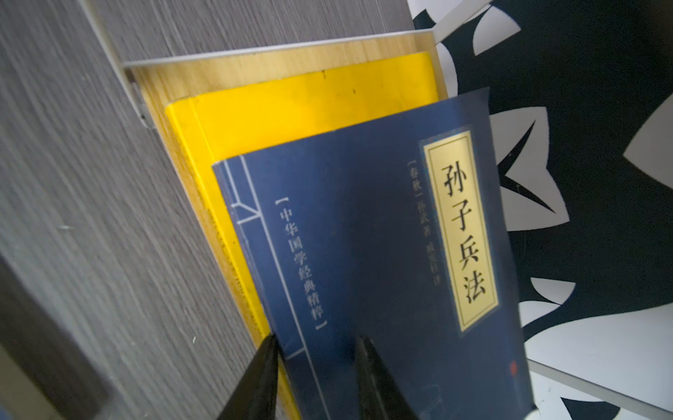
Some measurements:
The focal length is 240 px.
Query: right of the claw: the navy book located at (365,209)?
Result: yes
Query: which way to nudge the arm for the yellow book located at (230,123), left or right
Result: left
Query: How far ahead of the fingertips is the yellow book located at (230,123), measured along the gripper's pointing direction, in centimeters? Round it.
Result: 4
